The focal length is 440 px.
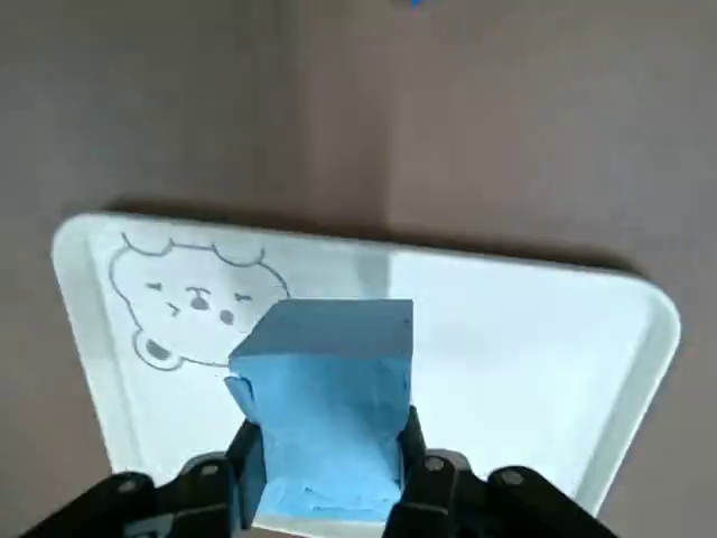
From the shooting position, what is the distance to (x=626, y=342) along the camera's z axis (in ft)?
0.646

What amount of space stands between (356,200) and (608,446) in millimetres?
180

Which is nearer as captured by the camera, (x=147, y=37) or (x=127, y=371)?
(x=147, y=37)

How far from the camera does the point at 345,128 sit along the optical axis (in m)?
0.179

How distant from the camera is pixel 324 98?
6.90 inches

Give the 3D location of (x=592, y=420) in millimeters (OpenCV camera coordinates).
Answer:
(118, 76, 219)

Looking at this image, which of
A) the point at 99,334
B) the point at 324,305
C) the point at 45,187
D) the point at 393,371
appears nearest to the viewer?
the point at 393,371

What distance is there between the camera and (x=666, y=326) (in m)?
0.187

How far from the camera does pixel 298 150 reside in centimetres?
18.7

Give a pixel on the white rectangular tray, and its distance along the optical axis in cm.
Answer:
[538,370], 21.1 cm

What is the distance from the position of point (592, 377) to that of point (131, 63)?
25.2 cm

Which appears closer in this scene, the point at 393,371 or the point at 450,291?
the point at 393,371

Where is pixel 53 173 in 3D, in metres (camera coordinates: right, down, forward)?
(-0.150, -0.048, 0.211)

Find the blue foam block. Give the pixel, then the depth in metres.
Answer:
[325, 408], 0.127 metres

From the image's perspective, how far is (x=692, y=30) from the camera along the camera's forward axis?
147 millimetres

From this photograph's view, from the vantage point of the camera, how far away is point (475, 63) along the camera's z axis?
0.161 m

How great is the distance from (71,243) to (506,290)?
0.219 metres

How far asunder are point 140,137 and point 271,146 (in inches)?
2.44

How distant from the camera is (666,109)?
6.21 inches
